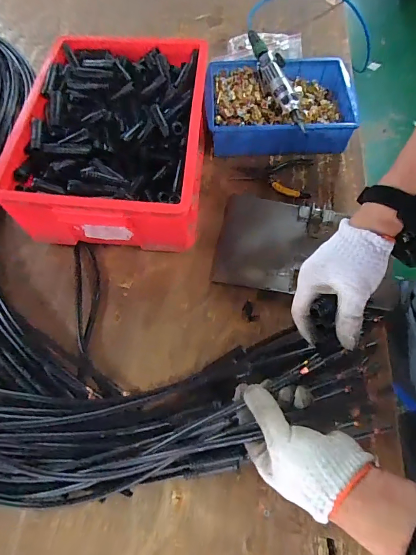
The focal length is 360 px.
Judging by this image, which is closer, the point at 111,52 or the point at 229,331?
the point at 229,331

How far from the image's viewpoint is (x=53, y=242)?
25.43 inches

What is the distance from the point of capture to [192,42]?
65.1 cm

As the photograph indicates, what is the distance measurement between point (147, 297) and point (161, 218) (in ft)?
0.496

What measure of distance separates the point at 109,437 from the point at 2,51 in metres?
0.942

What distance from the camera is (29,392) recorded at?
1.793 ft

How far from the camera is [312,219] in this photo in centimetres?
63.9

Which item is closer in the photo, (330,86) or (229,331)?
(229,331)

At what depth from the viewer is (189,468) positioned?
0.475m

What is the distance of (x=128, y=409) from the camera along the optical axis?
0.508m

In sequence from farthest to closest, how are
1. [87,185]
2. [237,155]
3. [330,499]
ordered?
1. [237,155]
2. [87,185]
3. [330,499]

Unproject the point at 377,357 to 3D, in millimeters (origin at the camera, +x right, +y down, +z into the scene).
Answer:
(260, 122, 547)

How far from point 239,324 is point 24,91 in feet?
2.438

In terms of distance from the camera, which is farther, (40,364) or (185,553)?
(40,364)

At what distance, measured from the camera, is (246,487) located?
50.1cm

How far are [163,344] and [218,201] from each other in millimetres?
287

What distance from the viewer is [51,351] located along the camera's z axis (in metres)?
0.577

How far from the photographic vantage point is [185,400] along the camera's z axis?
19.83 inches

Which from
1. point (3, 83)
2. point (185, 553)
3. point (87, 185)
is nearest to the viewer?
point (185, 553)

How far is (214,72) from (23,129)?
1.292 feet

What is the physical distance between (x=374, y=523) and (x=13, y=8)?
1373mm

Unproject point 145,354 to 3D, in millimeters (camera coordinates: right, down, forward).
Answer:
(-97, 119, 578)

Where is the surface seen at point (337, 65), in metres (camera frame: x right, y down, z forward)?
(0.274, -0.450, 0.717)
